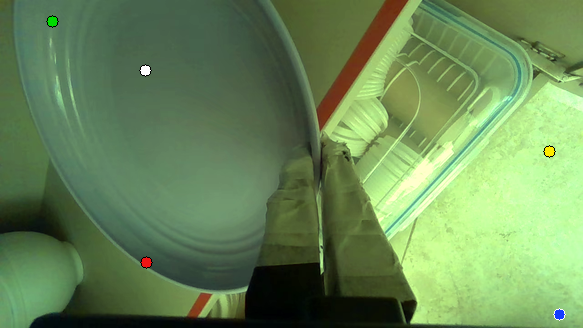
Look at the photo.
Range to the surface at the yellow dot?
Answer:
About 504 millimeters from the camera.
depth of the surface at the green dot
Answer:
I'd say 150 millimeters.
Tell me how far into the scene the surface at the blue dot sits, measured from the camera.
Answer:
Estimated at 527 millimeters.
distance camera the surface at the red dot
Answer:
I'd say 176 millimeters.
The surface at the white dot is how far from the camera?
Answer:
165 millimeters.
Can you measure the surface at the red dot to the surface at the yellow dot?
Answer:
Somewhere around 633 millimeters.
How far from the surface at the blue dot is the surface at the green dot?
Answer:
I get 793 millimeters.
